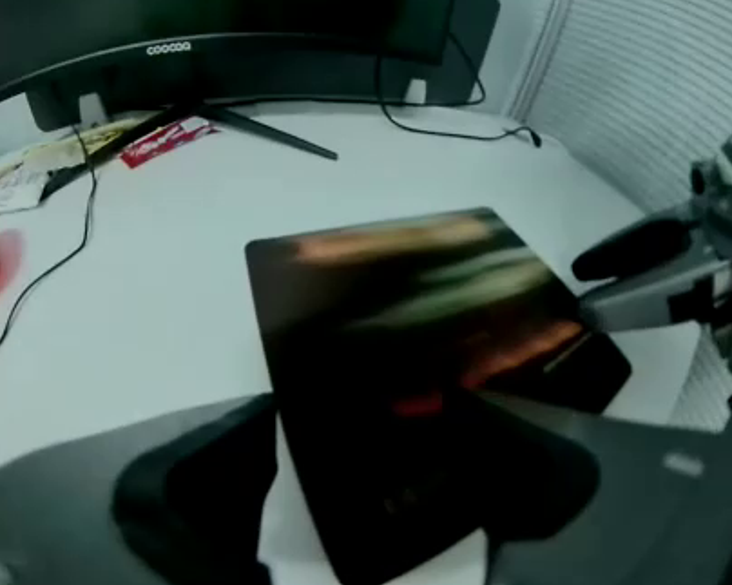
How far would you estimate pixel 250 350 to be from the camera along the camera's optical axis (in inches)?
5.30

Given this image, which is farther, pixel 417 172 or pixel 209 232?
pixel 417 172

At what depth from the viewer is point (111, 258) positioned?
0.14 metres

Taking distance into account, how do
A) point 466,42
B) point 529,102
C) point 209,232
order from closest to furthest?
1. point 209,232
2. point 466,42
3. point 529,102

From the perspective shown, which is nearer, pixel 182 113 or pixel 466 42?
pixel 182 113

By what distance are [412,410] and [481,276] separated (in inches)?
4.57

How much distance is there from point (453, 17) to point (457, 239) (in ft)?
1.42

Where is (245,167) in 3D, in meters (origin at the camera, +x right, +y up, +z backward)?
(-0.117, 0.120, -0.233)

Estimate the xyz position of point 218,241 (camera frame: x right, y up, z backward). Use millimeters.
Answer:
(-103, 34, -173)

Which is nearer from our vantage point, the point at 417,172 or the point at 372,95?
the point at 417,172

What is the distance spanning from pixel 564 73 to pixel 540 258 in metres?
0.60

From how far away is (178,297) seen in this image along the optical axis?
0.14m

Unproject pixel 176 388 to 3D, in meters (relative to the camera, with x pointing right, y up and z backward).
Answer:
(-0.091, -0.049, -0.114)

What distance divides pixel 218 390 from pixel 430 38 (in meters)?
0.39

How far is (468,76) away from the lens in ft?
1.41

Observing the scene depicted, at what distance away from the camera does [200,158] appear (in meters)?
0.23

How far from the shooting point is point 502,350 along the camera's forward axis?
0.533ft

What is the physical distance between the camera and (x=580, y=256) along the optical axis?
0.20 m

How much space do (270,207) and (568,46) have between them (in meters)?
0.76

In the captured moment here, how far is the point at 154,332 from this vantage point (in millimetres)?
126

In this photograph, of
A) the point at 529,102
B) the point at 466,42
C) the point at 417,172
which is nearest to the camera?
the point at 417,172

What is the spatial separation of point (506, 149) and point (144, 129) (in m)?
0.53

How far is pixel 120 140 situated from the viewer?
203 millimetres
